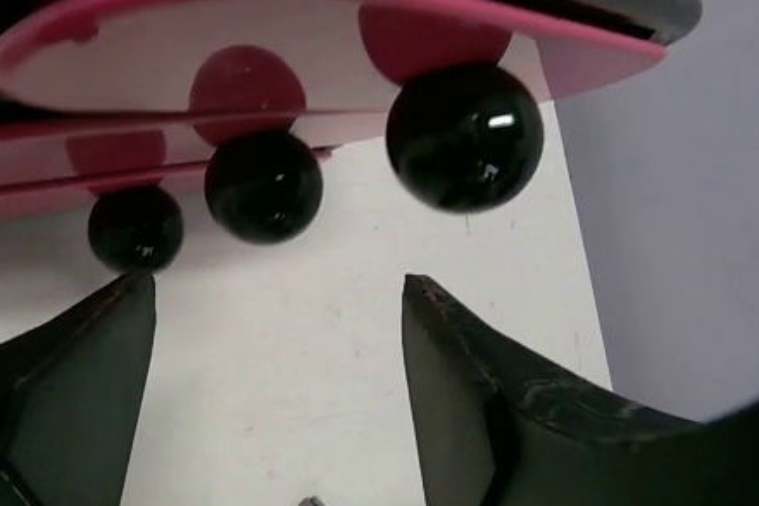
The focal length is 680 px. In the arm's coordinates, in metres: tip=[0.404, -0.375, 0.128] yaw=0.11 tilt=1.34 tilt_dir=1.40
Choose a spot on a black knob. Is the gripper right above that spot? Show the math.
Black knob: pixel (463, 128)
Going straight down, the gripper lands at: (30, 335)
Gap right in the picture ~ -0.002 m
Gap up in the picture ~ 0.021 m
Picture right, in the arm's axes = (cos(yaw), sin(yaw)) = (cos(0.11), sin(0.11)) = (0.994, 0.110)
Picture up, in the arm's axes = (-sin(yaw), cos(yaw)) = (-0.110, 0.994)
Move = gap right * picture right + gap up * picture up = -0.002 * (0.994, 0.110) + 0.021 * (-0.110, 0.994) = (-0.004, 0.021) m
New position = tip + move = (0.404, -0.375) + (-0.004, 0.021) = (0.400, -0.354) m
Length of the move = sqrt((-0.004)**2 + 0.021**2) = 0.021 m
Lined up (within 0.02 m)? 0.021 >= 0.02, so no
